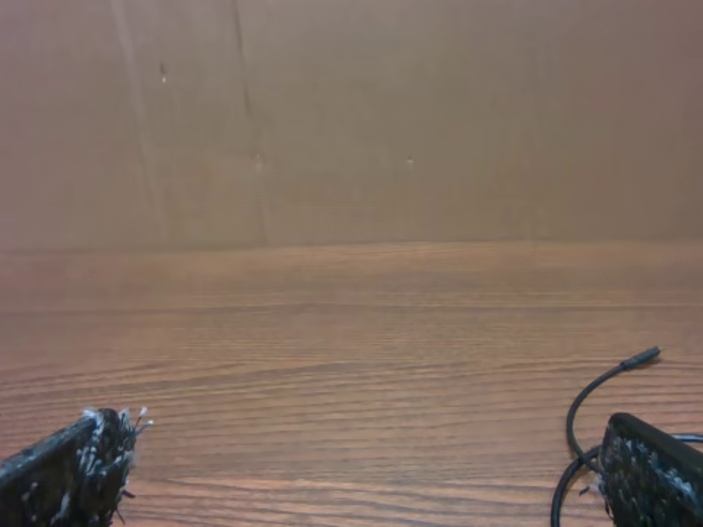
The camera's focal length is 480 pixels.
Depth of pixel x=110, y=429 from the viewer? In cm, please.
~9 centimetres
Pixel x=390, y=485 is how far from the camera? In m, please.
~0.30 metres
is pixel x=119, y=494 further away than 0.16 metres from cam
nope
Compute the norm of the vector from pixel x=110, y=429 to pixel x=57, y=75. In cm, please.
~64 centimetres
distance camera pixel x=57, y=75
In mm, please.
~581 millimetres
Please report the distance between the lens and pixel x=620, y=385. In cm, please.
~36 centimetres
